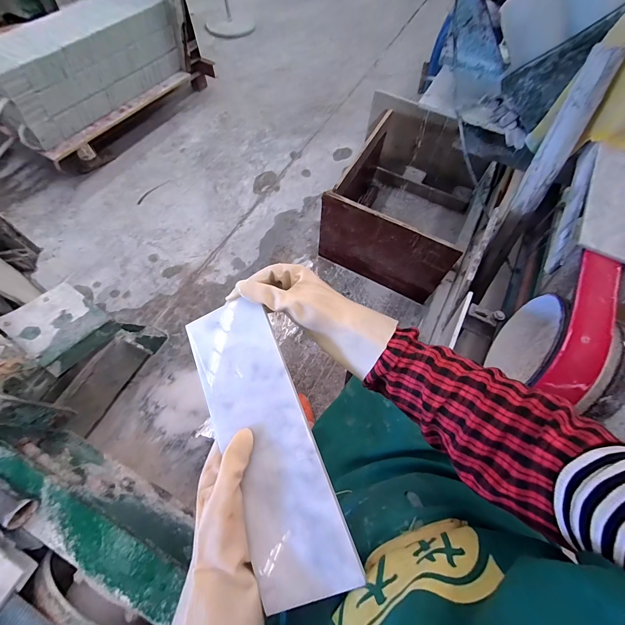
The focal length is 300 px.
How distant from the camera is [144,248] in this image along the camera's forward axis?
1.49m

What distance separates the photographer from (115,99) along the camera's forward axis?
1645 millimetres

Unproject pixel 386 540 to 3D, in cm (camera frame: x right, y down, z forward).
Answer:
(7.7, 23.9, 30.9)

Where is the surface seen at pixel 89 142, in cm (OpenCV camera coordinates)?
(-119.3, -90.9, 158.2)

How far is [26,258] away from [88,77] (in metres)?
0.96

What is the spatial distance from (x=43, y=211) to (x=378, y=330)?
2033 millimetres

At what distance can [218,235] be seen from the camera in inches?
61.04

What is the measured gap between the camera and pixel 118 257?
1.46 m

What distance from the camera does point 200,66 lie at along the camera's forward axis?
80.03 inches

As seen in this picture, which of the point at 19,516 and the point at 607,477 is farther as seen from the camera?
the point at 19,516

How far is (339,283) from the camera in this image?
1.45 meters

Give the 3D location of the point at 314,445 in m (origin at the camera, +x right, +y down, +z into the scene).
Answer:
(0.002, 0.135, 0.299)

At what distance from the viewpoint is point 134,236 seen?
1.51m

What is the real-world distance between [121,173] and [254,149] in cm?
79.4

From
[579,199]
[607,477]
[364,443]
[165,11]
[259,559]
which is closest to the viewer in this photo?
[607,477]

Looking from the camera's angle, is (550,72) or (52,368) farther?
(52,368)

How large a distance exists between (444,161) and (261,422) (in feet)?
5.75

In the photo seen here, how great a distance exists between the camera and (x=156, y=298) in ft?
4.54

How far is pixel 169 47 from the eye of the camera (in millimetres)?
1761

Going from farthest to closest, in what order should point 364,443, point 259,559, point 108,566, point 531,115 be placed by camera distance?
point 531,115, point 364,443, point 108,566, point 259,559

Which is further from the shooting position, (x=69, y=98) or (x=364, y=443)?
(x=69, y=98)

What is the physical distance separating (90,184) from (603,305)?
2.25 meters

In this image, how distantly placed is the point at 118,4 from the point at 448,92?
1.89 metres
